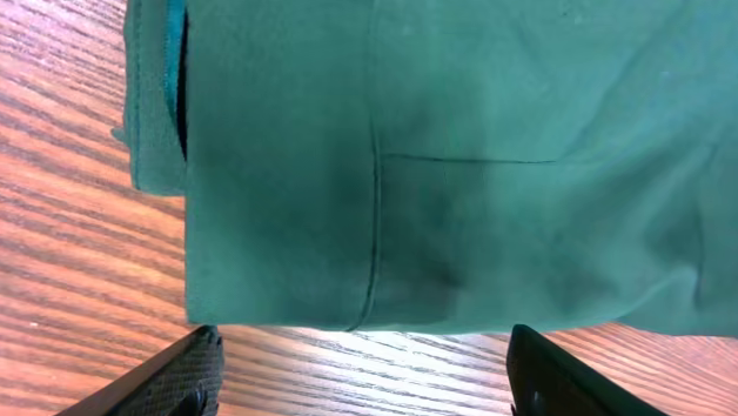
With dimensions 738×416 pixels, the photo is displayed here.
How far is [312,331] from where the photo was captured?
149 mm

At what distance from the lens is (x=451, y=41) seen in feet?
0.386

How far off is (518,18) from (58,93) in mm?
131

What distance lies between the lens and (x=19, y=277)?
0.107 m

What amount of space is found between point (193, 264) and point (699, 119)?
0.207 meters

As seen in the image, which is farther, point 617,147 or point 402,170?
point 617,147

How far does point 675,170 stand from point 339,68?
0.162 m

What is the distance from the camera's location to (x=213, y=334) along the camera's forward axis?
0.298ft

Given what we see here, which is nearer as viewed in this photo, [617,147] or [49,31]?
[49,31]

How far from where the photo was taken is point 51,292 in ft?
0.365

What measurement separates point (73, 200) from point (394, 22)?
0.335 ft

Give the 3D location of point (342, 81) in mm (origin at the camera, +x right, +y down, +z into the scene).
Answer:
(-7, -36, 107)

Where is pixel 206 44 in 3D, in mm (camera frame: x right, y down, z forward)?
(-38, -38, 88)

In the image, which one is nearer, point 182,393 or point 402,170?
point 182,393

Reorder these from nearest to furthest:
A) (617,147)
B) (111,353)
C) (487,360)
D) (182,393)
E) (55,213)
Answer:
(182,393)
(55,213)
(111,353)
(617,147)
(487,360)

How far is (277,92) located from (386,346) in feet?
0.380

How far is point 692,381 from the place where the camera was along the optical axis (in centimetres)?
28.5

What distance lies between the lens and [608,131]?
0.151 m

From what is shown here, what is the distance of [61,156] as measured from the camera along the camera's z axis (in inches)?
3.86

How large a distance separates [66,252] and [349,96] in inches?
3.64

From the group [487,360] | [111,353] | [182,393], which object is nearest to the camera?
[182,393]

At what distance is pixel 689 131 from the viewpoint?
16.4 centimetres

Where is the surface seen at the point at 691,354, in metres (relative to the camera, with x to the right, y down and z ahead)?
(0.226, 0.103, 0.265)
